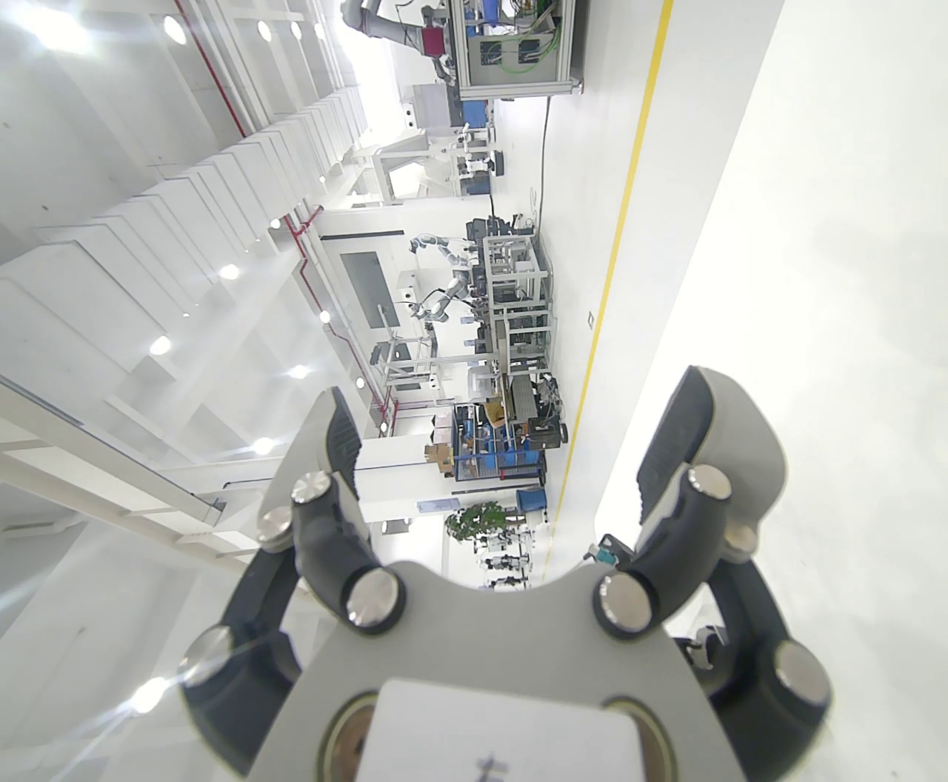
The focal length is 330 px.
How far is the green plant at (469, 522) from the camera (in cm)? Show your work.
Real size ~ 105.6 cm
Edges: (447, 530), (504, 511)
Size in the image = sqrt((504 - 447)**2 + (530 - 511)**2) = 60 px
Distance from the camera = focal length * real size / size in the image = 330 * 105.6 / 60 = 580.8 cm
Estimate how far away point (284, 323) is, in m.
5.427
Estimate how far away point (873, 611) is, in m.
0.205
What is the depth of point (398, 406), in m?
6.915
